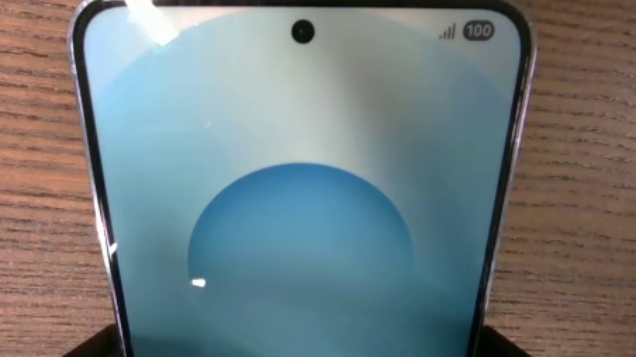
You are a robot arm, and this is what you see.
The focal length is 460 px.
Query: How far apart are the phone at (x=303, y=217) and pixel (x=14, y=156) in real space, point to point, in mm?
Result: 56 millimetres
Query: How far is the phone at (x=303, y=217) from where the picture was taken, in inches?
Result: 3.2 inches
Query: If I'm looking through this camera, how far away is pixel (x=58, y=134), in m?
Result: 0.083 metres
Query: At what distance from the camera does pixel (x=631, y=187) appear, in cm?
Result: 10.0 centimetres
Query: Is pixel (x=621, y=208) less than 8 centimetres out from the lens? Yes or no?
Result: no
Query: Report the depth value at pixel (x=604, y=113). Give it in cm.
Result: 9.3 centimetres
